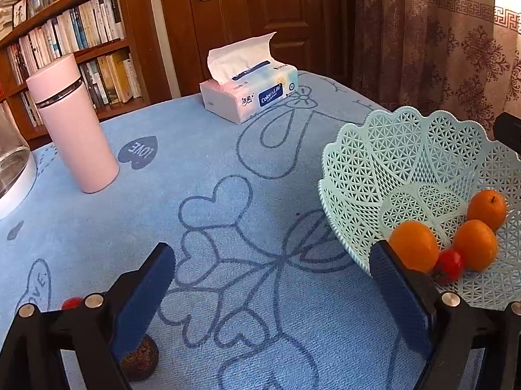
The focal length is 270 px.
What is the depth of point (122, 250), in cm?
21.5
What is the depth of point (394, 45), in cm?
71.7
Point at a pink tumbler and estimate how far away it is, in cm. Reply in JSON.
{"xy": [56, 87], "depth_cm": 20.2}
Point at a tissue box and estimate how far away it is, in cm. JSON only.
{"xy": [264, 86], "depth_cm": 37.2}
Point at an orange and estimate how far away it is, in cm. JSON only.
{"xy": [412, 240], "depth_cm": 16.3}
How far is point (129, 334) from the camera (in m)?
0.06
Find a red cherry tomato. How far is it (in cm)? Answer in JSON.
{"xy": [451, 265], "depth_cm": 15.2}
